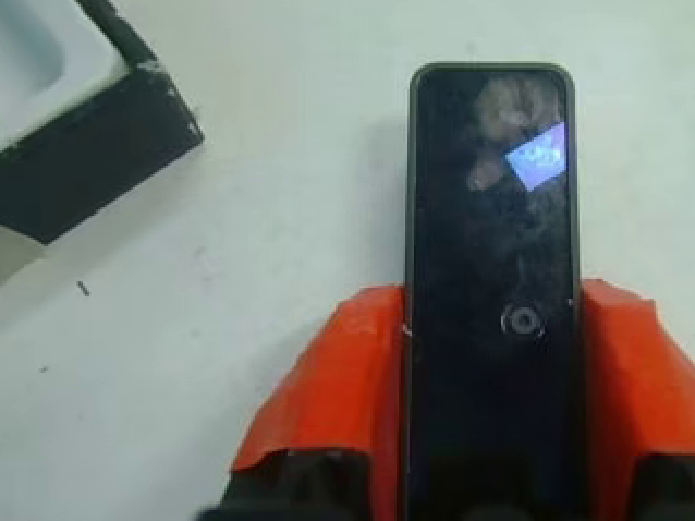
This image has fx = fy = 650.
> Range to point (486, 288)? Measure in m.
Estimated at 0.10 metres.
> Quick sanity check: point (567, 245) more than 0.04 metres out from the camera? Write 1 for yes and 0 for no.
1
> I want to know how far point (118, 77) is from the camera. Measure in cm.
The camera is 11 centimetres from point (118, 77).
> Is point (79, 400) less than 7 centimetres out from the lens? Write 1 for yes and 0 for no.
0
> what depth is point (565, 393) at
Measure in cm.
Looks like 10 centimetres.
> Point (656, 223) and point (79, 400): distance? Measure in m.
~0.10 metres
